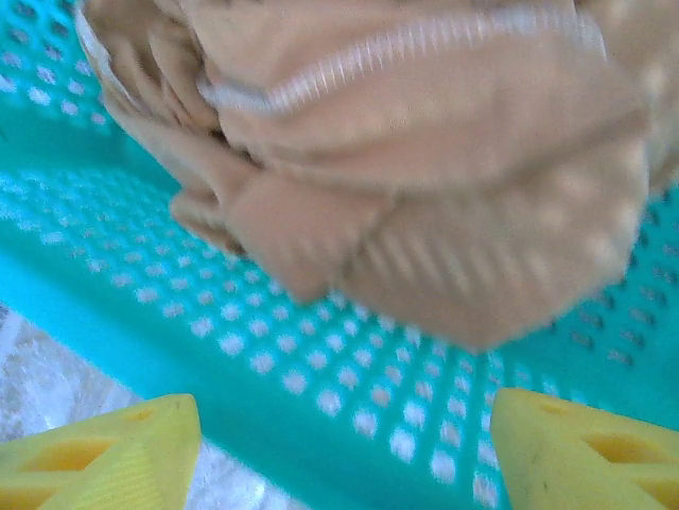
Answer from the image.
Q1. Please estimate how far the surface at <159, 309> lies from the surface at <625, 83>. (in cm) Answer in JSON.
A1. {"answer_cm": 13.8}

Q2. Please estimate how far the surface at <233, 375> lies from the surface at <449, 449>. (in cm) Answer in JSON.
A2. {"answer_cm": 5.7}

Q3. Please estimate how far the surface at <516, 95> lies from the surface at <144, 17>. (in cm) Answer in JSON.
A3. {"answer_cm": 16.4}

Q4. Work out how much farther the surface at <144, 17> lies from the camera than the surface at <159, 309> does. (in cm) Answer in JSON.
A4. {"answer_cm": 6.3}

